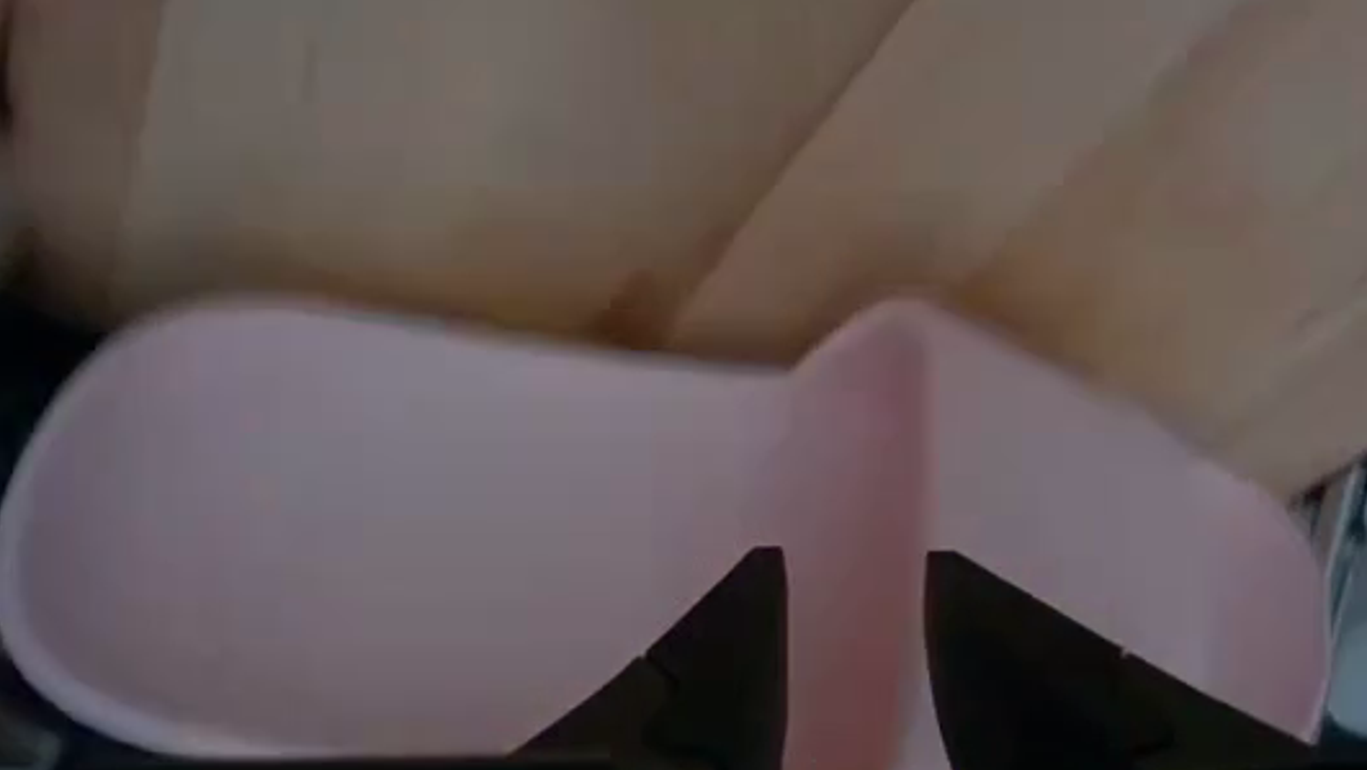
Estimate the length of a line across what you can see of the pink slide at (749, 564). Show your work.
Real size ≈ 23.6 cm
Endpoints: (34, 440), (1328, 665)
Size in the image = √((1328 − 34)² + (665 − 440)²) = 1313 px
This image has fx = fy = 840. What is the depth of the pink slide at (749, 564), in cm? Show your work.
Depth = focal length × real size ÷ size in the image = 840 × 23.6 ÷ 1313 = 15.1 cm
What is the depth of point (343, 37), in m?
0.125
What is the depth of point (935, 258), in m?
0.171
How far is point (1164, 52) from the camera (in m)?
0.145
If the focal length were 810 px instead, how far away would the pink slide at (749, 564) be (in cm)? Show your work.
Depth = focal length × real size ÷ size in the image = 810 × 23.6 ÷ 1313 = 14.6 cm
